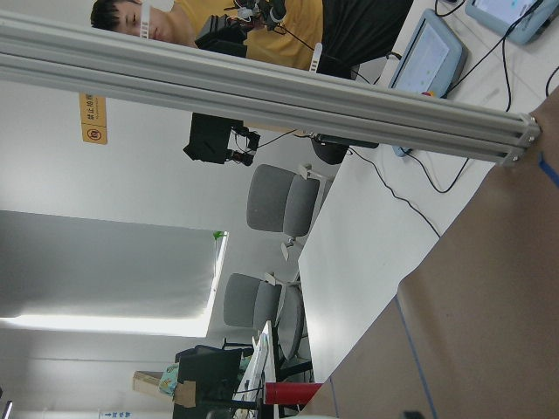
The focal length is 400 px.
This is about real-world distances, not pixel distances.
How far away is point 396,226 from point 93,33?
84.2cm

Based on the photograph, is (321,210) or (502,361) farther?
(321,210)

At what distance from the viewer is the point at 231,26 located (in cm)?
102.7

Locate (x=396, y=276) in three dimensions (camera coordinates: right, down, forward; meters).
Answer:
(0.295, 0.173, 1.024)

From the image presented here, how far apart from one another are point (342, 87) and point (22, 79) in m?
0.338

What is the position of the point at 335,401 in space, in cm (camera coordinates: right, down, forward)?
(14.3, 50.2, 104.4)

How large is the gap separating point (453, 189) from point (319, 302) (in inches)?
32.26

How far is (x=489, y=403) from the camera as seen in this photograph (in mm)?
560

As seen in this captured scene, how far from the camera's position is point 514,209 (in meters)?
0.554

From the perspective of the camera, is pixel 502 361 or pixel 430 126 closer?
pixel 430 126

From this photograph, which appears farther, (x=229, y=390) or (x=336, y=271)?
(x=229, y=390)

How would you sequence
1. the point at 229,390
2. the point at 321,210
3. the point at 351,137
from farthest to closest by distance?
the point at 229,390, the point at 321,210, the point at 351,137

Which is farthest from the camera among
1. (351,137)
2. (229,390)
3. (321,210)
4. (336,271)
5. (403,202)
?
(229,390)

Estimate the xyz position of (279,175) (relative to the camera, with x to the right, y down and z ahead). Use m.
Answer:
(-0.009, -0.202, 2.528)

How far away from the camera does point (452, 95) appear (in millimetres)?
877

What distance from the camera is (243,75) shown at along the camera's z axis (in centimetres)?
42.5

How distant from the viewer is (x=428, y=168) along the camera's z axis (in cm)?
93.8

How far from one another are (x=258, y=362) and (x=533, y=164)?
2.083m

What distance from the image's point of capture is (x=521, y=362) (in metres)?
0.516

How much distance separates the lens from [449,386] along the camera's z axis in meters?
0.642

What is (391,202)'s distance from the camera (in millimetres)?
1087

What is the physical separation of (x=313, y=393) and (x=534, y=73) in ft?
3.496

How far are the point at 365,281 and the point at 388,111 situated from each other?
2.588 ft
